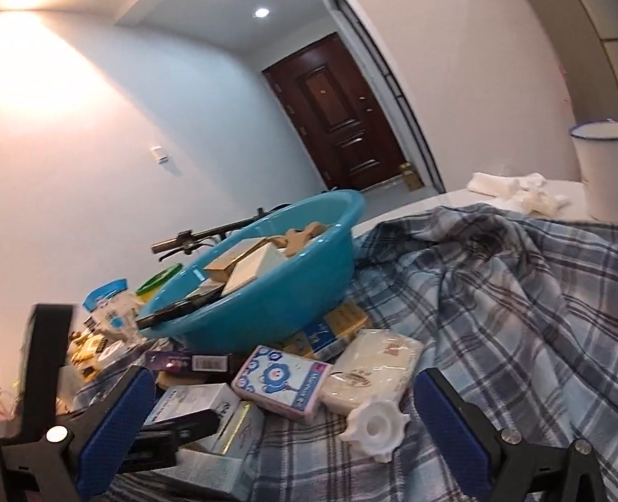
Query: Which is farther out, the spot at 166,197 or the spot at 323,95?
Result: spot at 323,95
Query: Okay, the spot at 67,147 versus the spot at 384,68: which one's closer to the camera?
Result: spot at 67,147
Query: As seen in the photo, which lies farther from the camera: the spot at 387,200 or the spot at 94,79?
Result: spot at 387,200
Query: How far are the spot at 94,79 and the spot at 67,147 from each other, in metres? No need to be exact. Digits only.
Result: 0.5
Query: How far is the spot at 166,197 located from the spot at 387,200, in metres? No need to be exact. Digits only.
Result: 2.5
Query: Depth of the spot at 509,191 from the viewer, in metres? No need to be exact. Digits only.
Result: 0.4
